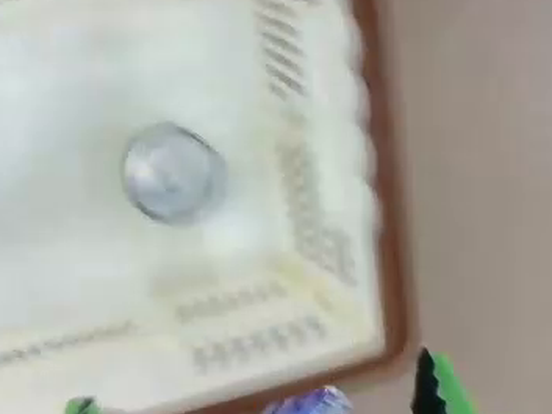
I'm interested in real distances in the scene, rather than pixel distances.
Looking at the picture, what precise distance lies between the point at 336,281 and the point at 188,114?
173 mm

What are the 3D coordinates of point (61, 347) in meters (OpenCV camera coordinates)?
(-0.146, 0.094, 0.358)

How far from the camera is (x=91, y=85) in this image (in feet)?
1.287

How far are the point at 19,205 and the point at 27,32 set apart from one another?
12.8 centimetres

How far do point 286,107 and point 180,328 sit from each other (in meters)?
0.158

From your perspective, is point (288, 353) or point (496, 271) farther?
point (496, 271)

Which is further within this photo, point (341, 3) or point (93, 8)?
point (93, 8)

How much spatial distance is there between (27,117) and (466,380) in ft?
1.539

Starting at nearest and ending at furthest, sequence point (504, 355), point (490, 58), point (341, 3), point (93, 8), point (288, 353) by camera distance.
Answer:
point (341, 3) < point (288, 353) < point (93, 8) < point (490, 58) < point (504, 355)

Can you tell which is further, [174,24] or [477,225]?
[477,225]

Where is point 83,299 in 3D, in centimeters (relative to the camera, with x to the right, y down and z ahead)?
(-14.7, 6.9, 41.0)

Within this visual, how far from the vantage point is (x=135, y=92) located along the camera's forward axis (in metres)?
0.402

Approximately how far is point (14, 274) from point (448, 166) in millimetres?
373

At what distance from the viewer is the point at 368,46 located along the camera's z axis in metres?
0.238

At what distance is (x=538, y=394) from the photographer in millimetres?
567

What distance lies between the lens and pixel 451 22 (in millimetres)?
471

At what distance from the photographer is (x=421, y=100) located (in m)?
0.473

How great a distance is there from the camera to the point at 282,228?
1.428ft

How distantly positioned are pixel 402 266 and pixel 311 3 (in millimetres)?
139

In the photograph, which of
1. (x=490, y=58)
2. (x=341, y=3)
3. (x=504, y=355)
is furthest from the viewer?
(x=504, y=355)

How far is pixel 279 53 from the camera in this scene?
34.7 cm

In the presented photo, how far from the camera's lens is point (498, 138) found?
501 mm

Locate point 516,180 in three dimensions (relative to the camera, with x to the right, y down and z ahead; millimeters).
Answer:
(232, -28, 513)
